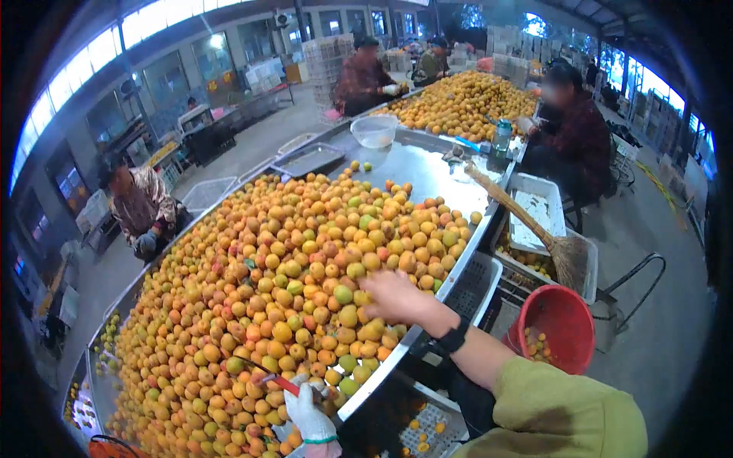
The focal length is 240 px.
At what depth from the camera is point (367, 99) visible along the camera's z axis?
161.3cm

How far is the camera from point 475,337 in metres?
0.308

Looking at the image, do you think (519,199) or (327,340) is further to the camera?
(519,199)

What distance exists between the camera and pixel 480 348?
0.300 metres

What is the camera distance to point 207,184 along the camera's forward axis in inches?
64.43

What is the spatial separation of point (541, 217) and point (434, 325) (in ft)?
2.956

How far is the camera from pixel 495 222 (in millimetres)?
886

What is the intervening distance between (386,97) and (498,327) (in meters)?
1.719

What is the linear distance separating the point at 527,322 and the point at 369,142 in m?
1.534

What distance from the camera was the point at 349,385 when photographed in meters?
0.429

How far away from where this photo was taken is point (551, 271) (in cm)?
73.3

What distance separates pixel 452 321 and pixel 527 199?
896mm

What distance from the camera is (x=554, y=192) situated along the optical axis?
808mm

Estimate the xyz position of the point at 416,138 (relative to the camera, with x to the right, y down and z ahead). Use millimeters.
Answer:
(262, -484, 1117)

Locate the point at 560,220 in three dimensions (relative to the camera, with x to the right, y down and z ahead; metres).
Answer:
(0.830, -0.051, 0.740)

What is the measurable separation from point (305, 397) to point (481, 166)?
1008 millimetres

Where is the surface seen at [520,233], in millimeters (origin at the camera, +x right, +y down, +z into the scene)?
(637, 4, 812)

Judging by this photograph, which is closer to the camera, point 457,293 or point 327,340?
point 327,340

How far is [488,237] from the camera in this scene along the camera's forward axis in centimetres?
84.7

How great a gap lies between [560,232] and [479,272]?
0.411 m
